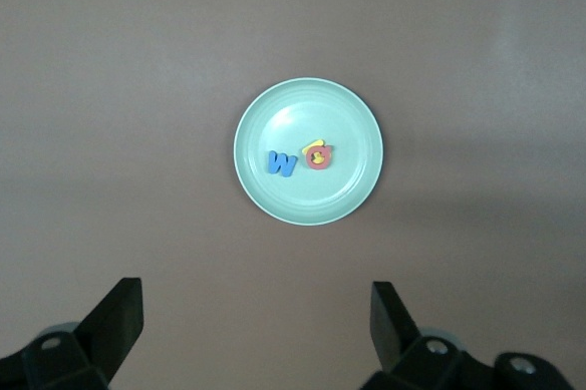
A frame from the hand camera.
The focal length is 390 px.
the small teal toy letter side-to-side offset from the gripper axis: right by 0.010 meters
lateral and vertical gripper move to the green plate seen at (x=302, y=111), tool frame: right by 0.038 meters, up by 0.087 meters
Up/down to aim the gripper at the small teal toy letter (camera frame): up
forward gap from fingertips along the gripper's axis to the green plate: 0.383 meters
